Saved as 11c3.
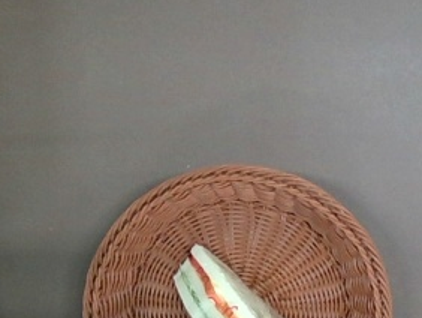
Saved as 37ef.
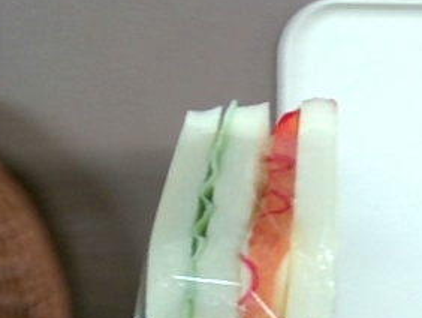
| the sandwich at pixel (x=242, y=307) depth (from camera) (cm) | 13.6 |
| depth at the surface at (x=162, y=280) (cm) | 14.6 |
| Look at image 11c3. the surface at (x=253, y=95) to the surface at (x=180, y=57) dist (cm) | 7.9 |
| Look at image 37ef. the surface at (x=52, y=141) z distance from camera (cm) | 41.6 |
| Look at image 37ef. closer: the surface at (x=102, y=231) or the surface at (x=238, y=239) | surface at (x=238, y=239) |
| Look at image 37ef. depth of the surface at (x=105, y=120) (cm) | 40.7 |
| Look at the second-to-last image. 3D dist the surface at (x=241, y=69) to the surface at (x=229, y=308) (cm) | 23.2 |
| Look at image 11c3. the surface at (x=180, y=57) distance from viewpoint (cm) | 59.1 |
